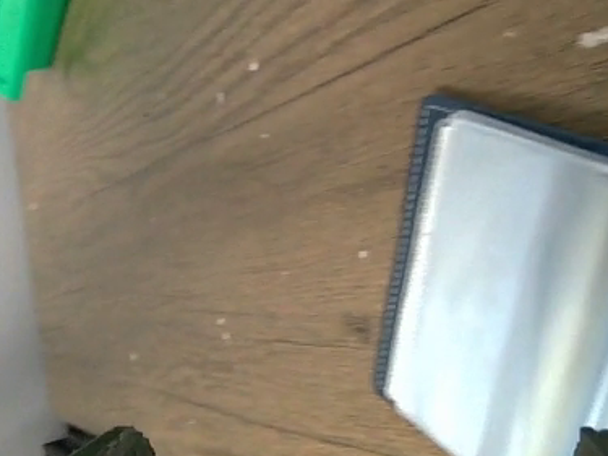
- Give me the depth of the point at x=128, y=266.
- 424 millimetres
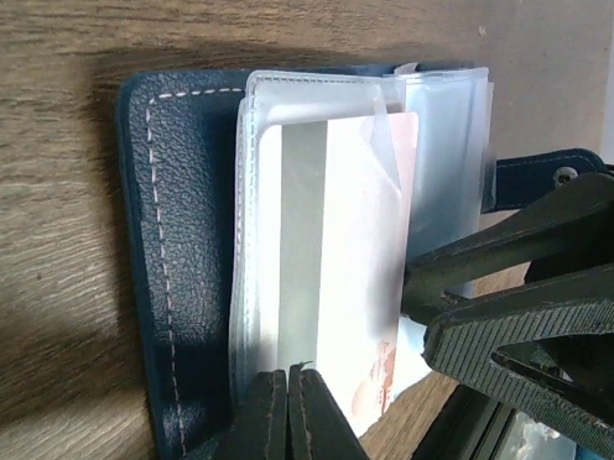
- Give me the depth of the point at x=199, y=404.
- 86 millimetres
